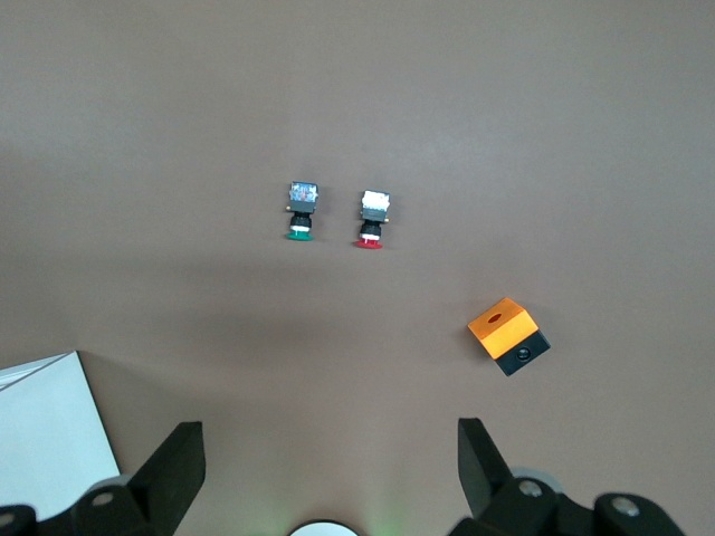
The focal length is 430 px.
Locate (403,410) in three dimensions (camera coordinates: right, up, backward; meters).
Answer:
(0.067, -0.217, -0.666)

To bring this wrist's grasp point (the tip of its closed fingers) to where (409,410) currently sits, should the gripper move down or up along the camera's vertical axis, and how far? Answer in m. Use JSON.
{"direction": "down", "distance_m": 0.157}

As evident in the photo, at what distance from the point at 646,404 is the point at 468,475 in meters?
0.68

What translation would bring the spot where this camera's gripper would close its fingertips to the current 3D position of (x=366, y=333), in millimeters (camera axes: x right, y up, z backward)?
(21, -35, -481)

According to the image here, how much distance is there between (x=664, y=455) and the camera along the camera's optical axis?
2.220 ft

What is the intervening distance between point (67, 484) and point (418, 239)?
575 mm

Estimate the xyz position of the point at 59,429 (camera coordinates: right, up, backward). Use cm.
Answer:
(-40.2, -21.4, -57.3)

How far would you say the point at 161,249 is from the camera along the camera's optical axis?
623mm

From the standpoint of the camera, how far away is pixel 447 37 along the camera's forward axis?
0.57 meters

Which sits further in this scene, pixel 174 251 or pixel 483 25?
pixel 174 251

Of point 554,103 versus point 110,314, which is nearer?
point 554,103

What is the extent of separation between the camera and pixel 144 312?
639mm

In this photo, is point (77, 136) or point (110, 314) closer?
point (77, 136)

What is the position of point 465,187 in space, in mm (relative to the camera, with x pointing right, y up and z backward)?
(148, 116, -608)

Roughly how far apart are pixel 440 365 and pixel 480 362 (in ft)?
0.20

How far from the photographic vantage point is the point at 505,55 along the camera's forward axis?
577 mm

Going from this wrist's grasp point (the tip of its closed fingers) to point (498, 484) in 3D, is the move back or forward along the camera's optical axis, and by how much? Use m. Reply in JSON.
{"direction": "back", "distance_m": 0.050}

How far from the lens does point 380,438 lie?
2.212 ft

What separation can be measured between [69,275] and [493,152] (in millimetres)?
636

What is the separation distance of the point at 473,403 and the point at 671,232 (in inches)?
15.01

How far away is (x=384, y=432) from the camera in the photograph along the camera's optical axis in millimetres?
672

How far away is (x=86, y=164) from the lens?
603mm

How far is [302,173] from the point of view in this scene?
60.6cm

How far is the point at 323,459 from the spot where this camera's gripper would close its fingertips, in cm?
57.2

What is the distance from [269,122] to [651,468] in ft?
2.59
